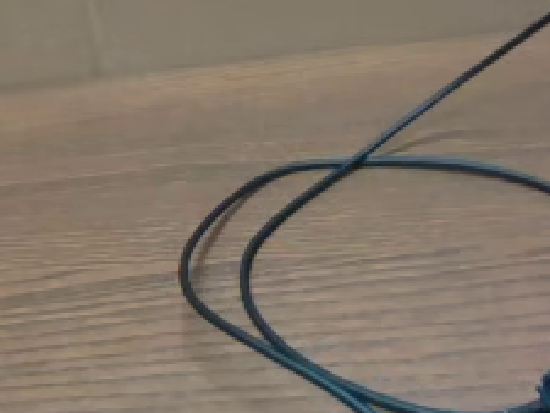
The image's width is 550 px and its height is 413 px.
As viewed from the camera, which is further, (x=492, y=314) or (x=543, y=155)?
(x=543, y=155)

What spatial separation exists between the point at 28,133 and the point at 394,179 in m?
0.271

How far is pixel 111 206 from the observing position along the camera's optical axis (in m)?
0.470

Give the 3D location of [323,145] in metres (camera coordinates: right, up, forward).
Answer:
(0.028, 0.038, 0.503)

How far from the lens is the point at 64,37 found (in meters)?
0.620

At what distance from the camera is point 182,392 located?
1.126 feet

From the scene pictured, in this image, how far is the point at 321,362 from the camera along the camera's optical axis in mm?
350

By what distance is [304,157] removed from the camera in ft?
1.612

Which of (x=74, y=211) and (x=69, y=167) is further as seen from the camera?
(x=69, y=167)

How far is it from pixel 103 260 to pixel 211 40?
0.254m

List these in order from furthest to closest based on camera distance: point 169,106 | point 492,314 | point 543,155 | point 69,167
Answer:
point 169,106 > point 69,167 > point 543,155 > point 492,314

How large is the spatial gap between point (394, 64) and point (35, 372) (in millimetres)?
346

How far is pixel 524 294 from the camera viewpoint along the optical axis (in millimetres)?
374

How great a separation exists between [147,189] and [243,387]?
6.92 inches

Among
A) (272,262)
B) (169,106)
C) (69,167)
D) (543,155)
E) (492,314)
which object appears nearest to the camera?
(492,314)

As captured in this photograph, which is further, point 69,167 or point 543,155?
point 69,167

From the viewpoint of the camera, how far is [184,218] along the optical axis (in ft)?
1.482

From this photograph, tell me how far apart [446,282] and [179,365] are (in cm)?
12.8

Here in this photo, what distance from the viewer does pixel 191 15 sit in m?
0.608

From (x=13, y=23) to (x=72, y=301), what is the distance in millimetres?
310

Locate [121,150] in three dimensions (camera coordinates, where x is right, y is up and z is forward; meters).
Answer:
(-0.104, 0.038, 0.528)

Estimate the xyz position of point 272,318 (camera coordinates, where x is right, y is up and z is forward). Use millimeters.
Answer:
(-3, -51, 376)

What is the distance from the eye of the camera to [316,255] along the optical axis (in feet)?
1.349
